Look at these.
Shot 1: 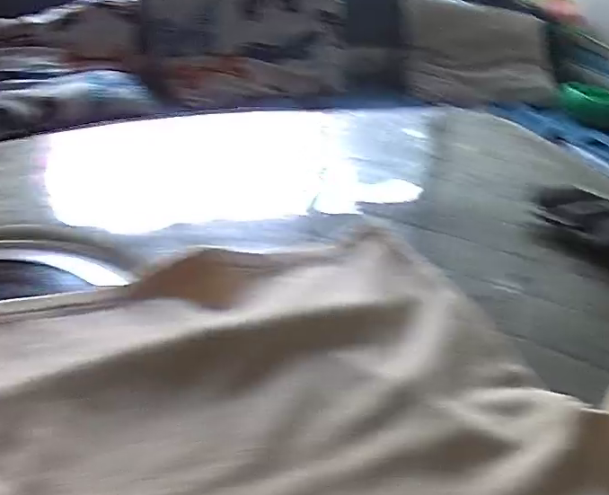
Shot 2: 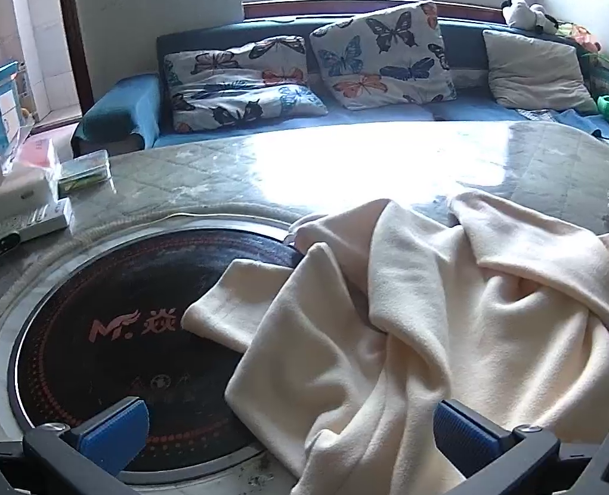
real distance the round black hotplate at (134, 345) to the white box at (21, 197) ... 10.2 inches.
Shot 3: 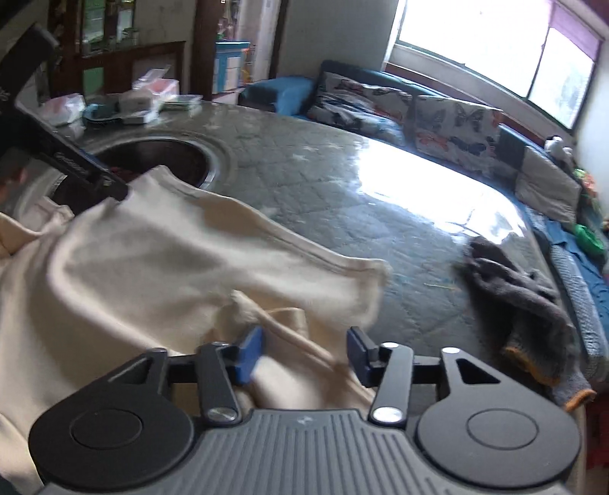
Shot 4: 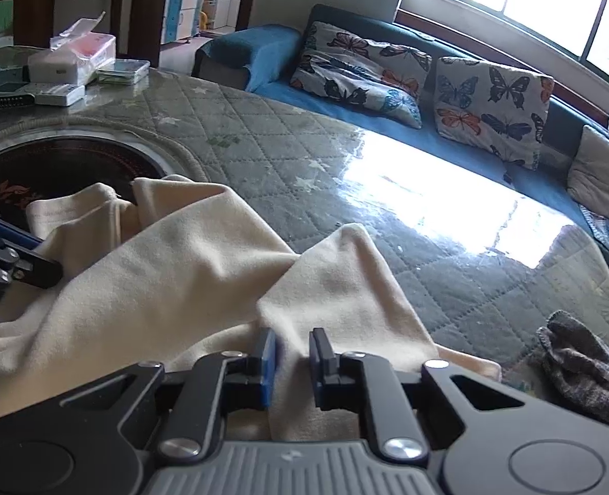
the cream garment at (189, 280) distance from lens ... 7.5 inches.
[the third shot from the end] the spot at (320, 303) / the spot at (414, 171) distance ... 10.2 inches.
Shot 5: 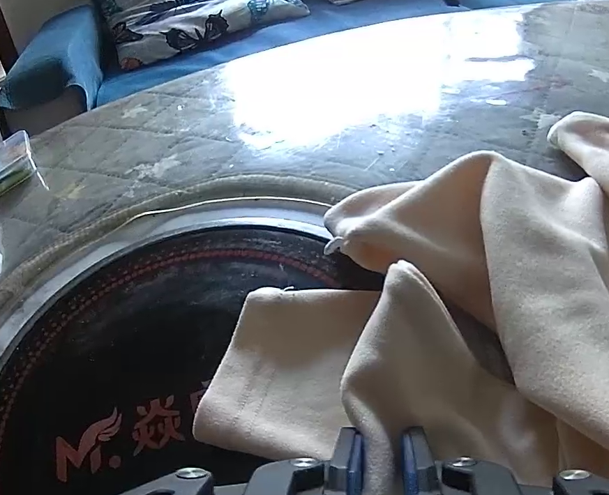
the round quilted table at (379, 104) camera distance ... 13.7 inches.
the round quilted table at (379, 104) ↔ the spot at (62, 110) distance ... 40.7 inches.
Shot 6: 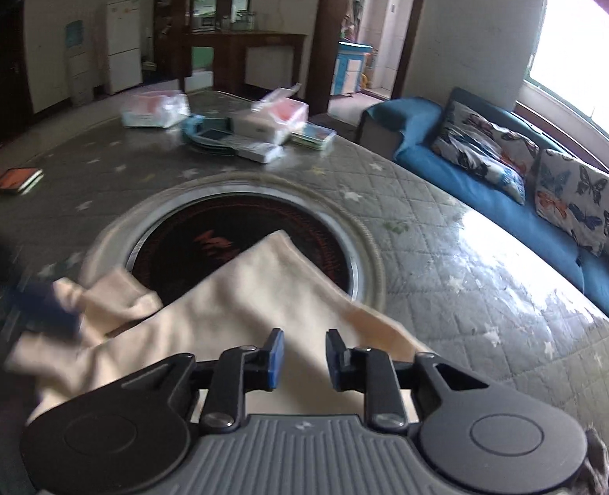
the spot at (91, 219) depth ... 11.8 inches.
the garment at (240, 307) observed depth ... 9.1 inches.
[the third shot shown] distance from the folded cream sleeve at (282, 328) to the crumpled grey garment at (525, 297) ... 8.1 inches.
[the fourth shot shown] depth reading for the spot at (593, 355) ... 9.1 inches.
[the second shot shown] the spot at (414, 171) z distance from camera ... 17.9 inches.
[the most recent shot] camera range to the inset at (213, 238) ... 12.0 inches.
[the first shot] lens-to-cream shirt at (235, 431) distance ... 10.1 inches.
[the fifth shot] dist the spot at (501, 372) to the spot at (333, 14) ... 60.1 inches.
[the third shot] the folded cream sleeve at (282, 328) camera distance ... 5.6 inches.
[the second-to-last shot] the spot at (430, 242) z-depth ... 7.5 inches.
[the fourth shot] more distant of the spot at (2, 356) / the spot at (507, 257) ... The spot at (507, 257).
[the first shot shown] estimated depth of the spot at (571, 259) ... 17.6 inches.
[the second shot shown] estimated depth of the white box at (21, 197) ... 15.7 inches.
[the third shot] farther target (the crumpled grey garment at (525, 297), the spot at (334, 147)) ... The spot at (334, 147).
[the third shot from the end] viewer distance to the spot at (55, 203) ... 9.4 inches.
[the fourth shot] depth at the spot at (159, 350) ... 6.7 inches.
